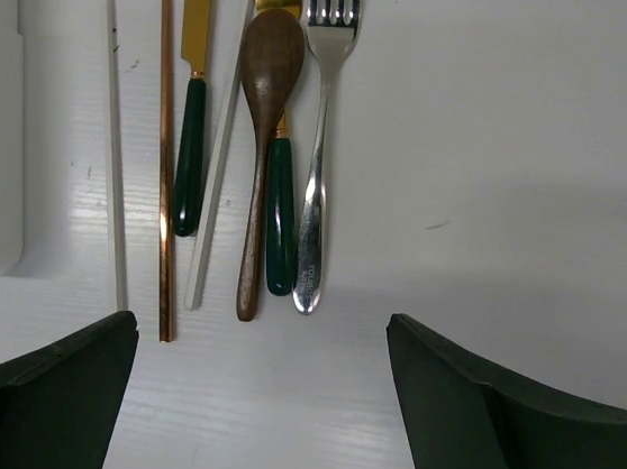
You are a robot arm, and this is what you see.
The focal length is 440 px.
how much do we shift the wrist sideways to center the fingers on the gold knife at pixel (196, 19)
Left by 37 mm
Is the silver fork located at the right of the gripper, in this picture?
Yes
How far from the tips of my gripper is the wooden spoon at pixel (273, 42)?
143 mm
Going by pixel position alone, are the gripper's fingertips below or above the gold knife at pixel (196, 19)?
Below
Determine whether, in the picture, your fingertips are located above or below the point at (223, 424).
Above
